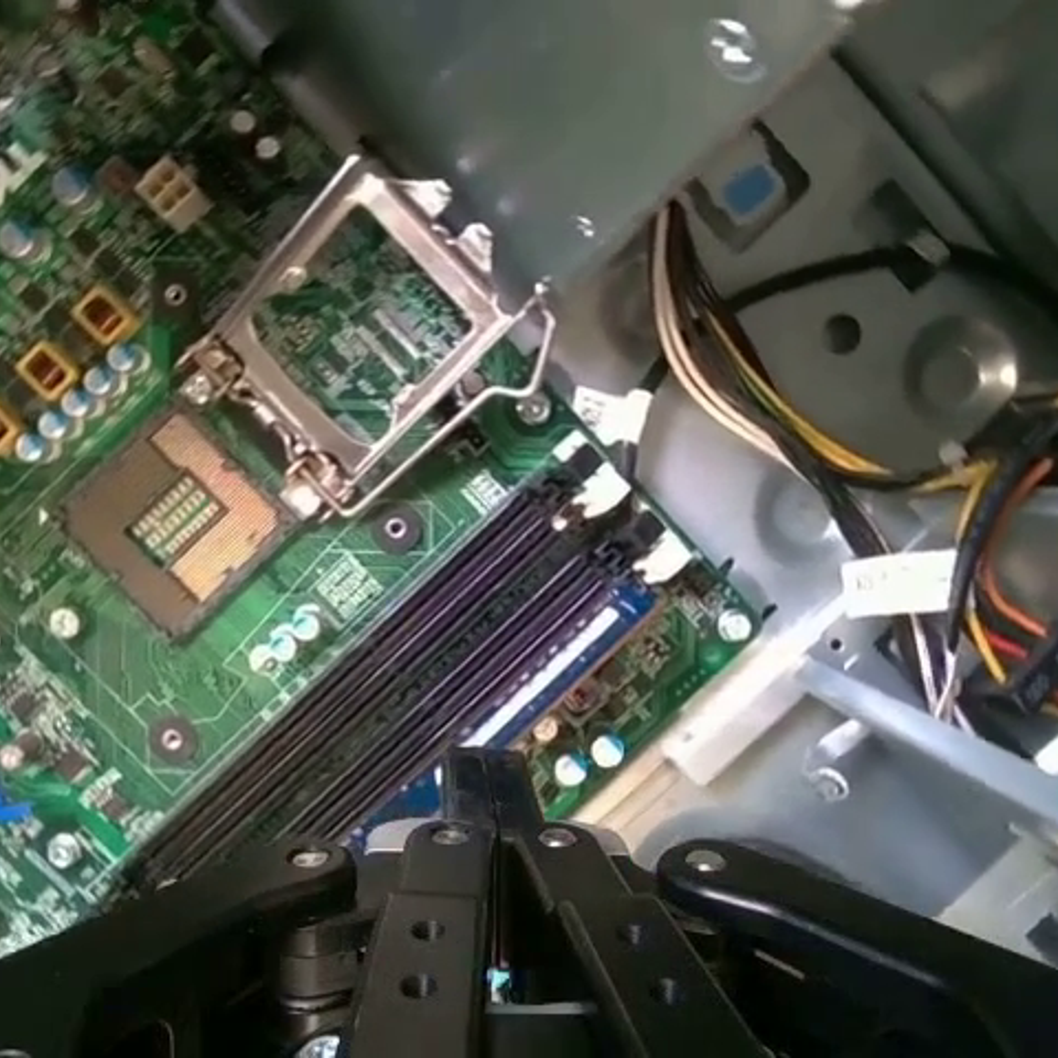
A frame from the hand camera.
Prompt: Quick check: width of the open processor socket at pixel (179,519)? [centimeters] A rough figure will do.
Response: 4 centimeters.

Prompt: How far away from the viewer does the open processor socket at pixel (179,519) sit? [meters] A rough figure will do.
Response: 0.21 meters.

